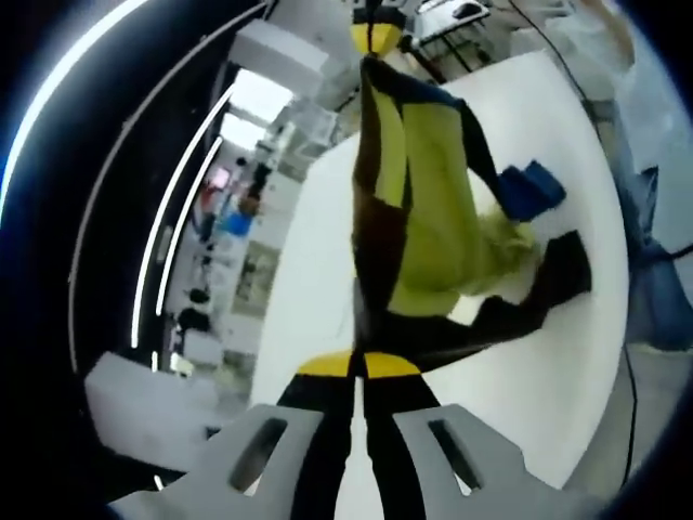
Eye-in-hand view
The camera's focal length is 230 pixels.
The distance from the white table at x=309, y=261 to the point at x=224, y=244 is 70 in.
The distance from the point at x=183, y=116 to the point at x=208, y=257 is 133 in.
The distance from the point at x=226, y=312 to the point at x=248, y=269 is 93 in.
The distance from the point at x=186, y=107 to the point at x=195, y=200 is 92 in.
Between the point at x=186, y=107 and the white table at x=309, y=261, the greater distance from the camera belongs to the point at x=186, y=107.
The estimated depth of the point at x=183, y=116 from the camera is 112 in.
